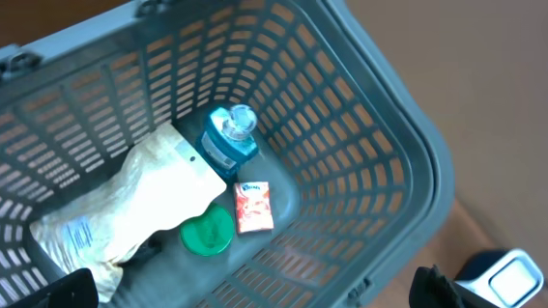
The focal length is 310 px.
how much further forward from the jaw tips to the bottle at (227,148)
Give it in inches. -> 11.2 inches or so.
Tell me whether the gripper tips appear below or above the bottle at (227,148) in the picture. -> The gripper tips appear below the bottle at (227,148) in the picture.
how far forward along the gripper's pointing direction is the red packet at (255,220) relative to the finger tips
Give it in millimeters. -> I'd say 312 millimeters.
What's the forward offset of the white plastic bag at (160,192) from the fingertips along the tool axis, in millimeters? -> The white plastic bag at (160,192): 259 millimeters.
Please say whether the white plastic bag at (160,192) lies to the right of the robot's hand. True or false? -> False
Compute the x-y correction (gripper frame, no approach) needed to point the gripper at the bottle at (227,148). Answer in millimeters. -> Aligning the claw with the bottle at (227,148) in the gripper frame takes 32 millimeters left and 67 millimeters down.
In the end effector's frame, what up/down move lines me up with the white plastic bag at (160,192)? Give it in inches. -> Move 4.5 inches down.
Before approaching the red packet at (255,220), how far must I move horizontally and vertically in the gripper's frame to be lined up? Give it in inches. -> Move the gripper 0.1 inches right and 7.5 inches down.
